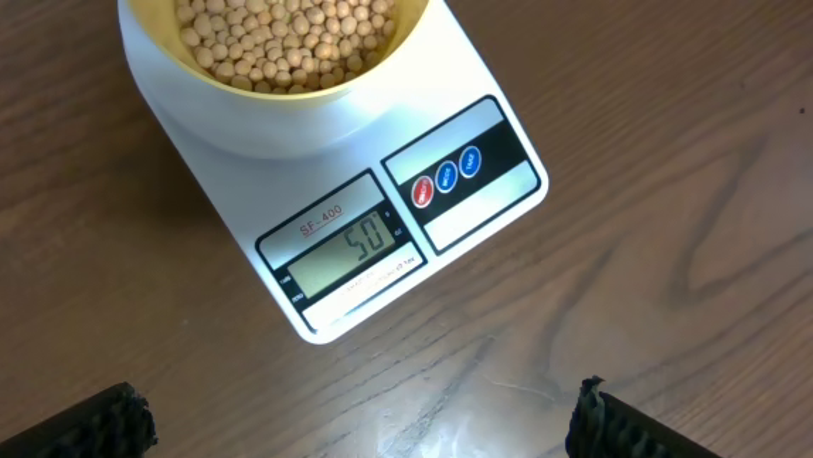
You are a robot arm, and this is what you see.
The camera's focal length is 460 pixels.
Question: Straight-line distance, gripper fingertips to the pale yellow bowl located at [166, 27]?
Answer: around 16.2 cm

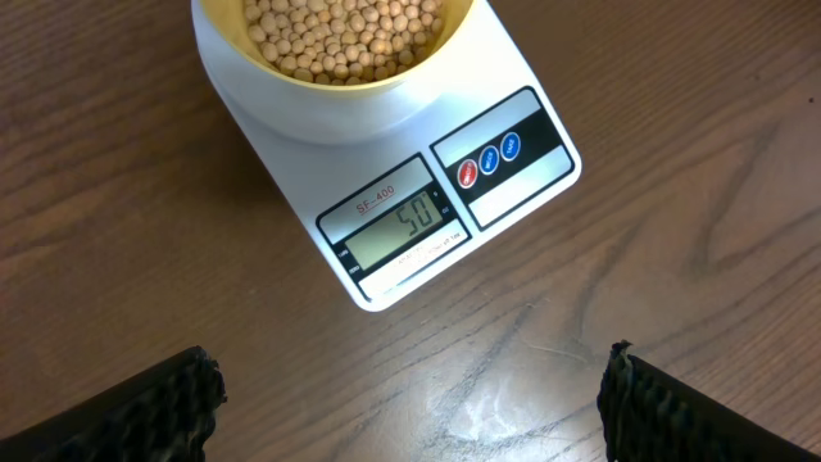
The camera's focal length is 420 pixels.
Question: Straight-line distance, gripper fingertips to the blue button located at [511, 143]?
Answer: around 16.7 cm

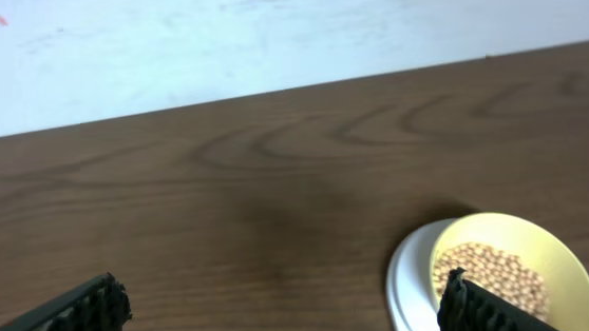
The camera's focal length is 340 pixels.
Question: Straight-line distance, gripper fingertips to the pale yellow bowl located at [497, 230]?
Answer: around 27.6 cm

